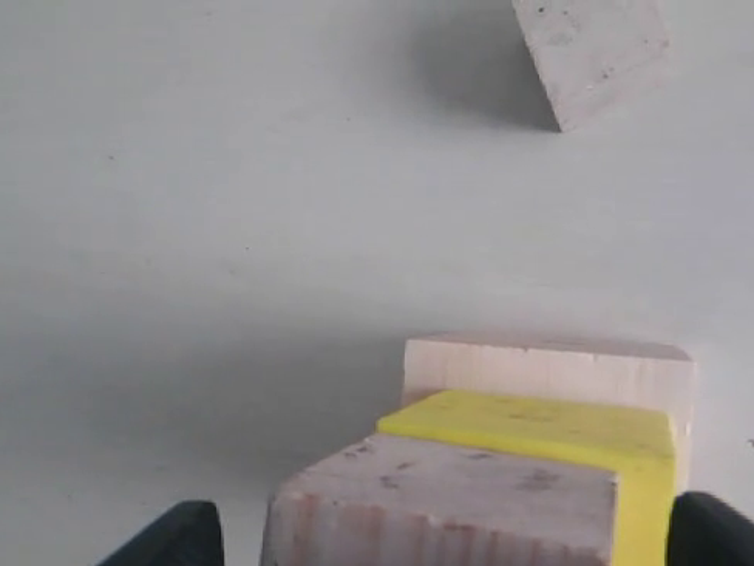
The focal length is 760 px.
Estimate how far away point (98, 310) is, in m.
0.340
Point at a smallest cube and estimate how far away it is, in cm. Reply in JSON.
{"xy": [592, 59], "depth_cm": 24.0}
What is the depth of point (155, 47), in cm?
32.7
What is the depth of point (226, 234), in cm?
32.1
